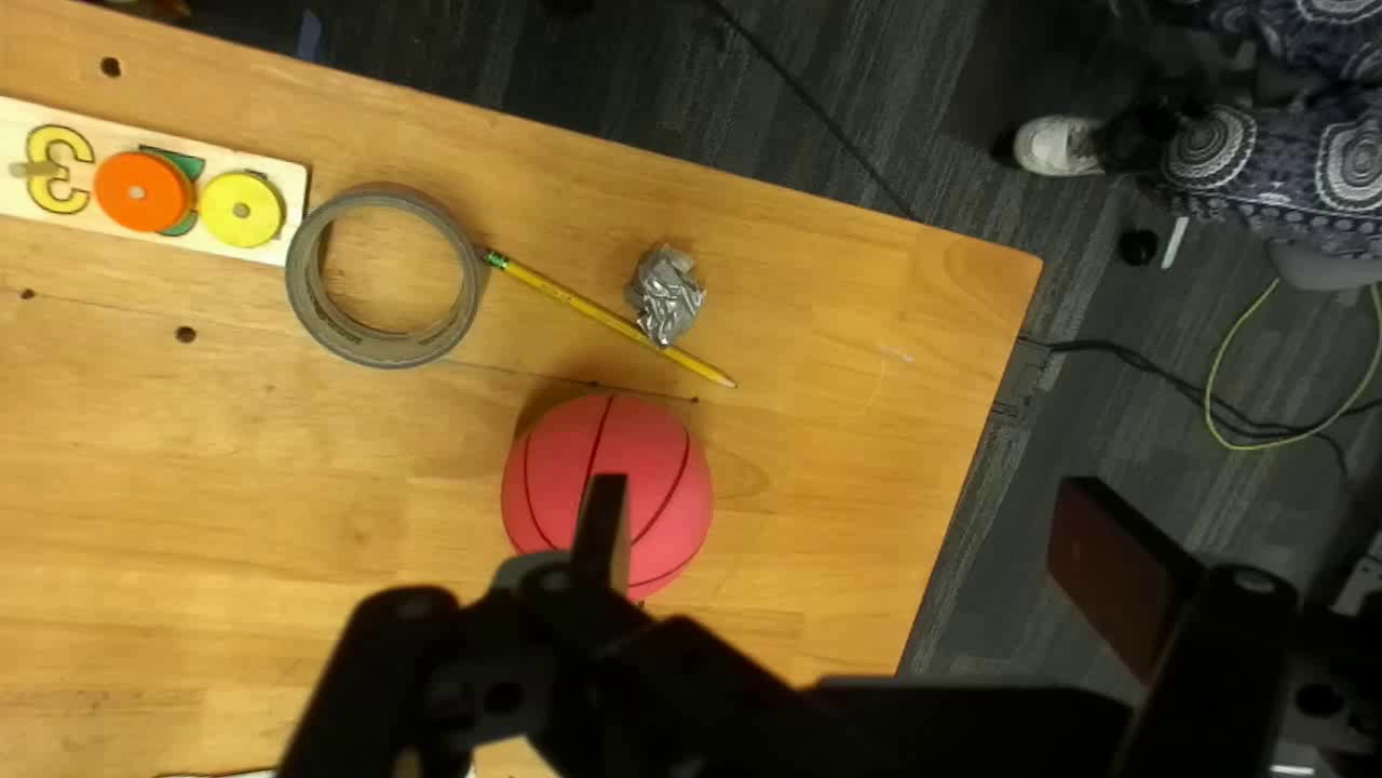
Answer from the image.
Which way, left or right, should the view swing so the shot moves off the white shoe at x=1053, y=147 and onto the grey tape roll at x=371, y=347?
left
Was the camera aimed too far left to have the number peg board at x=232, y=192 centred?
no
To slide the pencil at x=501, y=263 away from the white shoe at x=1053, y=147, which way do I push it, left or right, from the camera's view?
left
A time-of-flight sensor at the camera times light round trips. Which gives the longer round trip: the ball at x=607, y=433 or the white shoe at x=1053, y=147?
the white shoe
Suppose someone pokes the grey tape roll at x=371, y=347 so it slides left in the picture; does it go toward the centre or away from the centre of the frame?
away from the centre
